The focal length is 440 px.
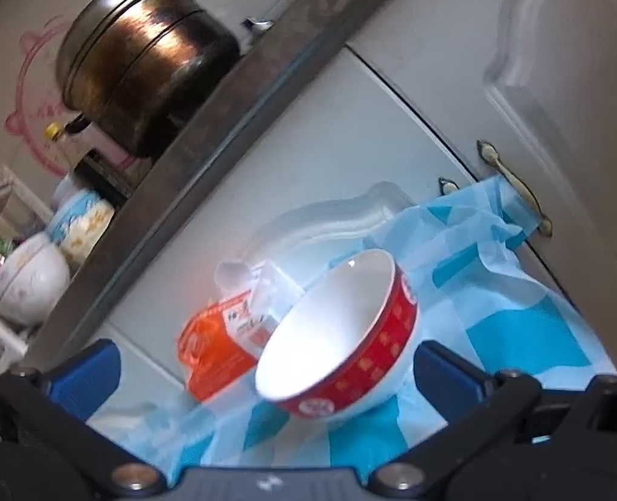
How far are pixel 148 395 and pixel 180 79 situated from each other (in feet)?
1.328

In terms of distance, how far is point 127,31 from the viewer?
500mm

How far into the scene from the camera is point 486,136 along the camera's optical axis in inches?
15.15

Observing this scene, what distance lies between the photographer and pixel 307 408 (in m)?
0.225

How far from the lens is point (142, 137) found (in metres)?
0.568

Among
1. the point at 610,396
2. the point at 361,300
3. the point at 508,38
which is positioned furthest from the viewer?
the point at 508,38

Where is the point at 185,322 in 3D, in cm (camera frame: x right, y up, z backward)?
(-13.4, -8.0, -47.6)

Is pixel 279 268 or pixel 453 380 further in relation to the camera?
pixel 279 268

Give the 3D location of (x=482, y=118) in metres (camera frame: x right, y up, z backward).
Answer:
(0.161, 0.119, -0.379)

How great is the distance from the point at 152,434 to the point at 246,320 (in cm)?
23.1

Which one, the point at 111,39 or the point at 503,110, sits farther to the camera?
the point at 111,39

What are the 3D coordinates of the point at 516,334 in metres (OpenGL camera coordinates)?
(0.105, -0.042, -0.207)

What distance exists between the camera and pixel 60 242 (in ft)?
1.908

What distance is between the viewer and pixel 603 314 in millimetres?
456

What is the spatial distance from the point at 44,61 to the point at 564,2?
100.8 centimetres

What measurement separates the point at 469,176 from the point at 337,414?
0.270 metres

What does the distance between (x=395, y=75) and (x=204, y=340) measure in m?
0.288

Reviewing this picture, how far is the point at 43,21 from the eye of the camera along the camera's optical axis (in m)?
0.799

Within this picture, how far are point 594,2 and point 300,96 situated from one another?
31.3 cm

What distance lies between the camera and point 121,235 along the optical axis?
413mm

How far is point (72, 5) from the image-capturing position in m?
0.786

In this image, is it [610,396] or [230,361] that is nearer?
[610,396]

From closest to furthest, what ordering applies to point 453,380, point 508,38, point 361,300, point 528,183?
point 453,380
point 361,300
point 508,38
point 528,183
